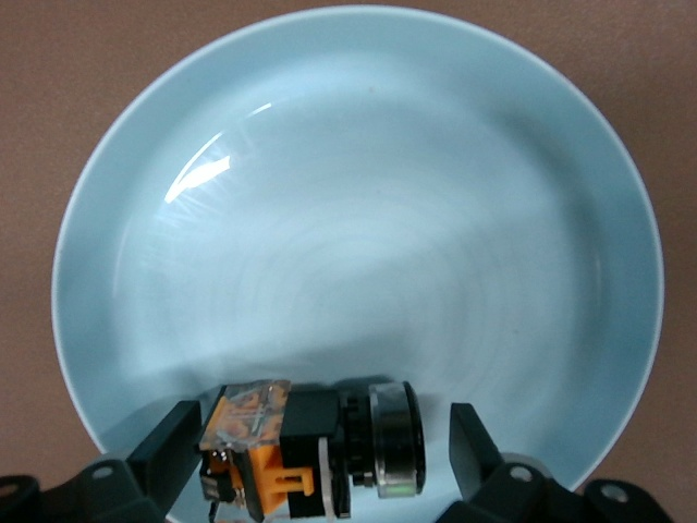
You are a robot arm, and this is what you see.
Query: Are the gripper fingertips closer than 0.04 meters to the blue plate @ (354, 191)?
A) Yes
B) No
Result: B
